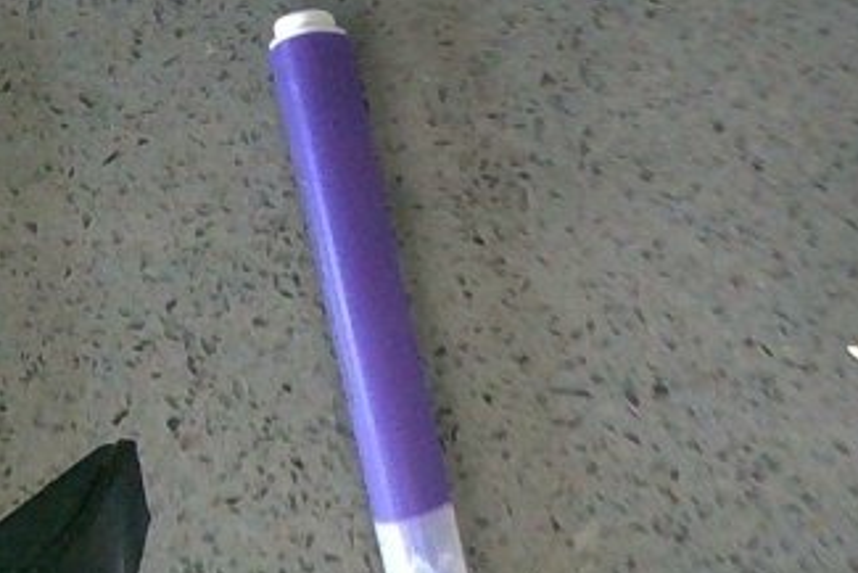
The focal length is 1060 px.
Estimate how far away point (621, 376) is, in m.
0.201
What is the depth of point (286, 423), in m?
0.203
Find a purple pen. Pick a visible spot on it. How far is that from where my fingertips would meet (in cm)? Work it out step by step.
Where the fingertips would meet: pixel (551, 487), depth ≈ 10.2 cm
Purple pen: pixel (315, 72), depth ≈ 19.4 cm
Forward = object depth - fingertip depth = 19.4 - 10.2 = 9.2 cm
Right of the fingertips ≈ -3.5 cm
Down from the fingertips ≈ -5.7 cm
Straight-line distance = √(forward² + right² + down²) = √(9.2² + (-3.5)² + (-5.7)²) = 11.4 cm
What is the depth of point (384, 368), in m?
0.196
